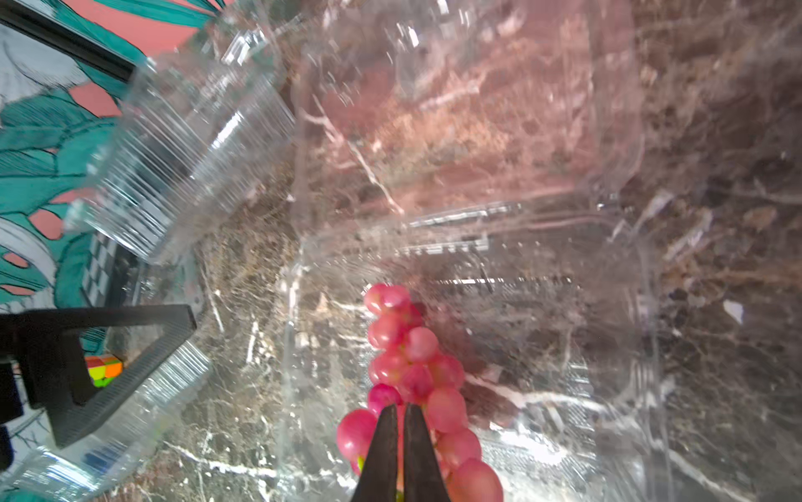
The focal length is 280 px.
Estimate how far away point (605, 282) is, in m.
0.14
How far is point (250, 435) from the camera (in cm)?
26.2
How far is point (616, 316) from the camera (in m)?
0.13
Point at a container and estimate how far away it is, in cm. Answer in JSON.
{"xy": [469, 108], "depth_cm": 18.2}
